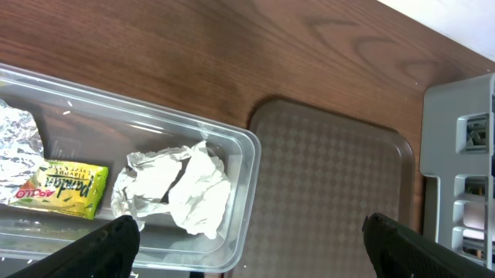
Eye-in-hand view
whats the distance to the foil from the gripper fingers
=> Measured from the fingertips, the foil is 27.5 cm away.
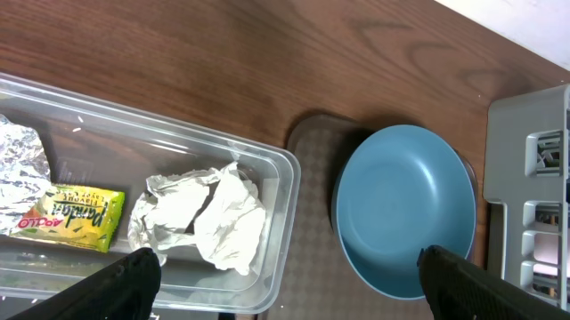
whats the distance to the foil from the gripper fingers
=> Measured from the fingertips, the foil is 27.5 cm away.
